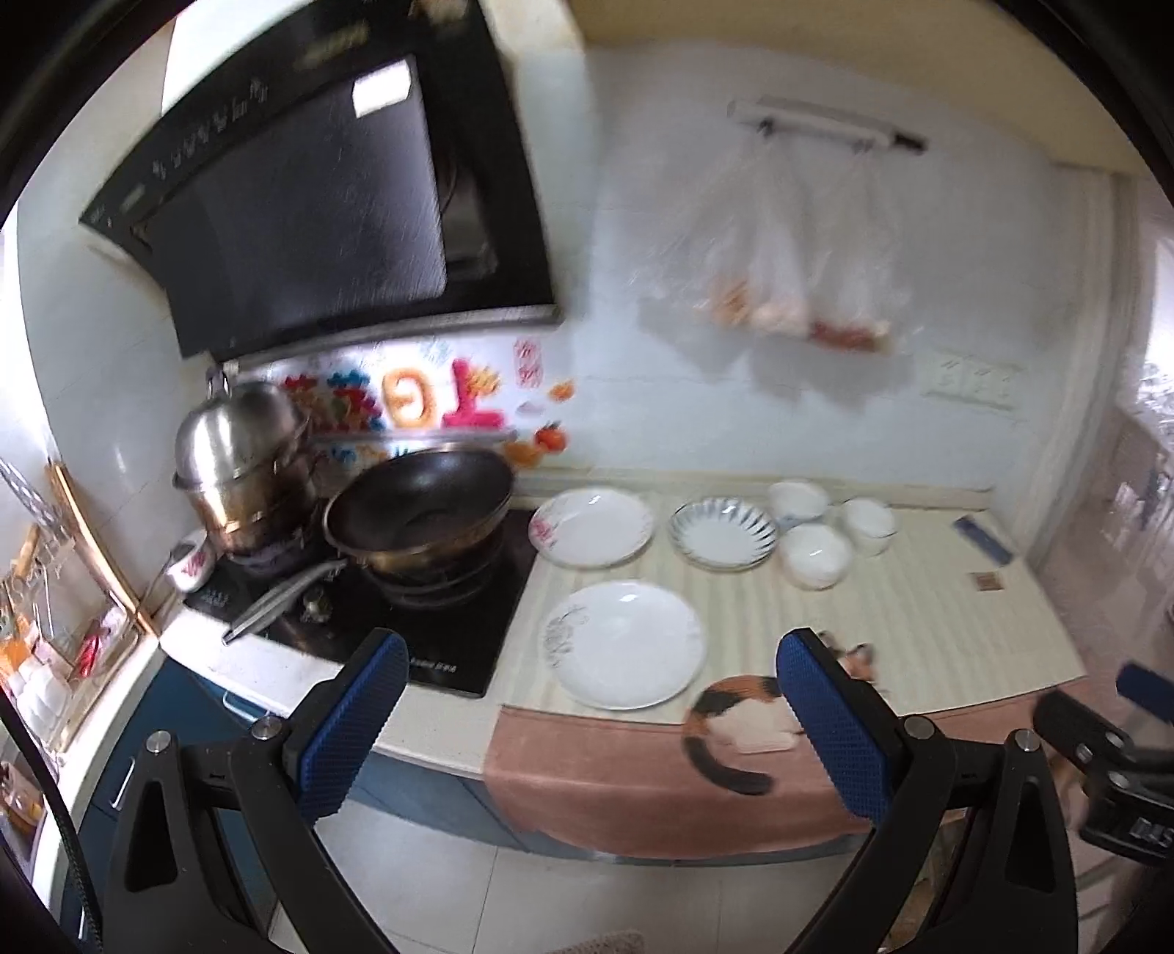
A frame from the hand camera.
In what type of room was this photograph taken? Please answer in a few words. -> A domestic kitchen
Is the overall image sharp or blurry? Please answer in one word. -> Blurry
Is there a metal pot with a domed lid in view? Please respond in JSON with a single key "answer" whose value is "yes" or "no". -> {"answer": "yes"}
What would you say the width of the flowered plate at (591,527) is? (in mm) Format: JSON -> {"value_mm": 209}
